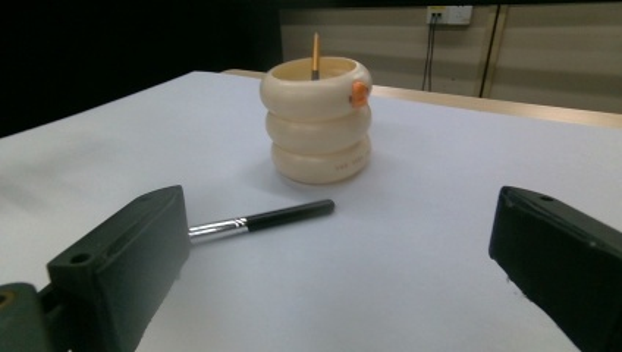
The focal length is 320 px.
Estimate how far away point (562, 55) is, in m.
1.22
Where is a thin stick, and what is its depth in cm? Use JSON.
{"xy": [316, 56], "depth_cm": 31.9}
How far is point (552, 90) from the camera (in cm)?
128.1
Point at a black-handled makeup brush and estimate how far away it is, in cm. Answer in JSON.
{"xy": [260, 220], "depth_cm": 26.1}
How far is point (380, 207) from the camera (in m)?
0.27
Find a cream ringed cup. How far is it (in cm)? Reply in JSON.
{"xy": [319, 122], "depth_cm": 27.2}
